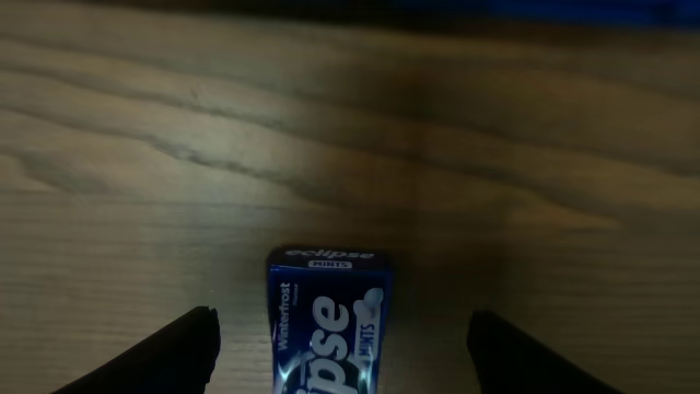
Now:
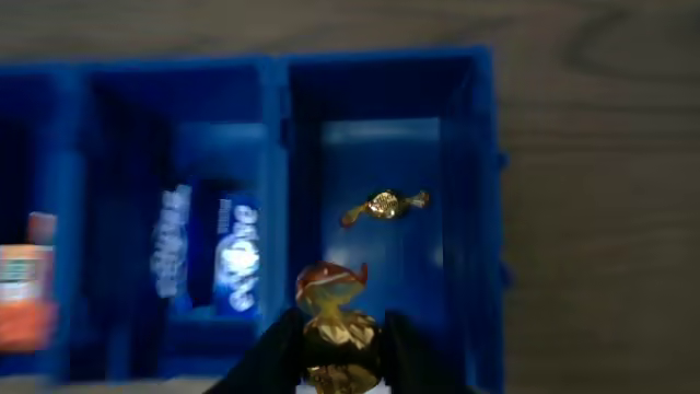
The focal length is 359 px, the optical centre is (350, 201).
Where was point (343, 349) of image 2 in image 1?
moved
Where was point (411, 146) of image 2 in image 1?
out of view
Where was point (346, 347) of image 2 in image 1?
moved
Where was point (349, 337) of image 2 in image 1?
moved
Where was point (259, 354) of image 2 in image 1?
on the gripper
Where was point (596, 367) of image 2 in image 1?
out of view
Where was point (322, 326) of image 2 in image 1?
moved
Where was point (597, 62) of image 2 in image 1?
out of view
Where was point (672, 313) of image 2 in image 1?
out of view
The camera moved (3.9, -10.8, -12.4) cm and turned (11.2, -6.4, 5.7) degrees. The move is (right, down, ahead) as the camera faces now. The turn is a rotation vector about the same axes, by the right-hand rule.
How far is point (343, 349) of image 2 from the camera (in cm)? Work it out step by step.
In image 1: it moved, so can't triangulate
Depth ≈ 8.6 cm
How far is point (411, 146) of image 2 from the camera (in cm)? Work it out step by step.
In image 1: out of view, so can't triangulate
Depth ≈ 27.8 cm
